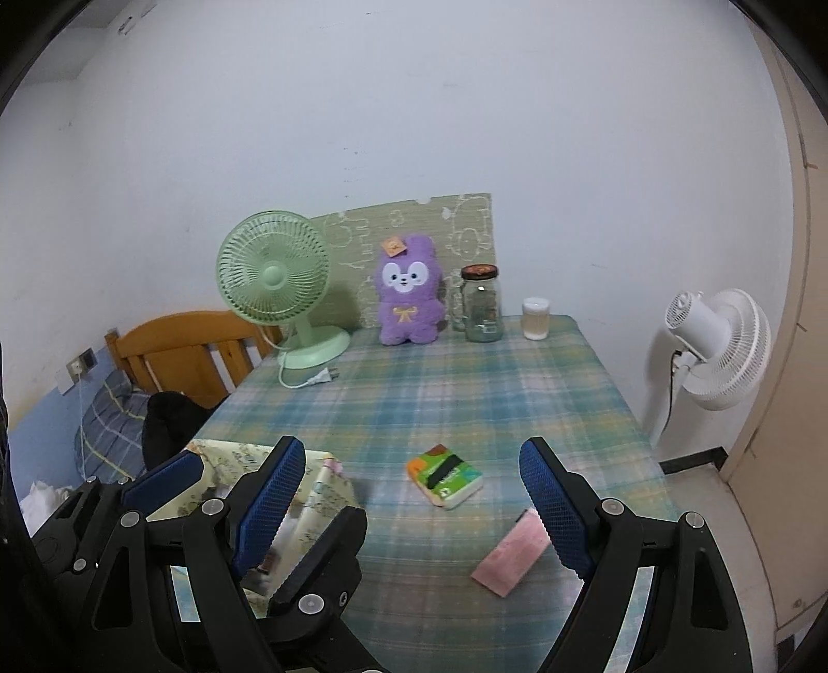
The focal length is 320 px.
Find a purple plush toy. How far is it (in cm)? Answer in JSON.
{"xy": [407, 279], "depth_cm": 60.7}
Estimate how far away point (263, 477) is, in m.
0.09
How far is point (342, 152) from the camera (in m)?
0.56
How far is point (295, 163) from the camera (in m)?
0.58
